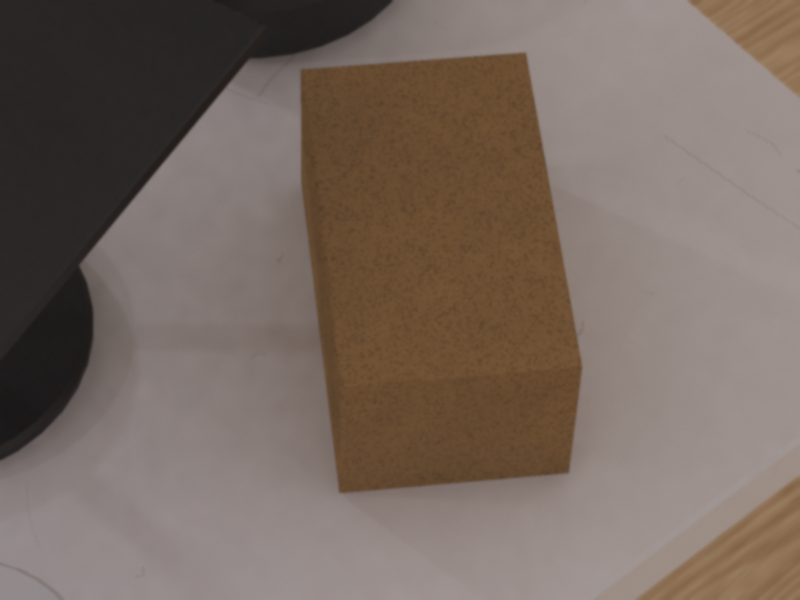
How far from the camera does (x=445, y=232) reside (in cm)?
108.5

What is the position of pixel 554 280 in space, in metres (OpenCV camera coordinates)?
(0.053, -0.007, 1.075)

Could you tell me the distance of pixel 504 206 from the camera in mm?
1092

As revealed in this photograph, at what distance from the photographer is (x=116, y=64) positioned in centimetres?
103.6

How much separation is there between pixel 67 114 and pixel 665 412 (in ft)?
0.82

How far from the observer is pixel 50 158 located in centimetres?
101.3

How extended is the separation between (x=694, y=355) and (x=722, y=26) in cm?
135.4

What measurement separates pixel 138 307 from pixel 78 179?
14.6 cm

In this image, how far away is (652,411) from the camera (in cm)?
112.8

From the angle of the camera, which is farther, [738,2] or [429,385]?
[738,2]

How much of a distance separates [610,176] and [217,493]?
20.3 centimetres

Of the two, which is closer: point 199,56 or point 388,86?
point 199,56

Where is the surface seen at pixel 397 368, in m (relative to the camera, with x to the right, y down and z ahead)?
(-0.001, 0.023, 1.052)

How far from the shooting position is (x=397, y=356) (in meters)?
1.05

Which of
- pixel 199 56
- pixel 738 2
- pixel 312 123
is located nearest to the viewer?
pixel 199 56

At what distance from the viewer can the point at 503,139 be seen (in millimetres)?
1109

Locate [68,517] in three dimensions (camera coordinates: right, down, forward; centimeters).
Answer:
(-11.6, 7.6, 109.7)

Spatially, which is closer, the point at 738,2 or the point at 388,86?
the point at 388,86

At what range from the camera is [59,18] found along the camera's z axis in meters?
1.05

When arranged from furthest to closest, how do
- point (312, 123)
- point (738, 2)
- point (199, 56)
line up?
point (738, 2)
point (312, 123)
point (199, 56)

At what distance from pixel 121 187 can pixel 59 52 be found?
0.06 metres

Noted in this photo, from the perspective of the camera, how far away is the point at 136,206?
1.18m

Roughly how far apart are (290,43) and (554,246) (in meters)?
0.18
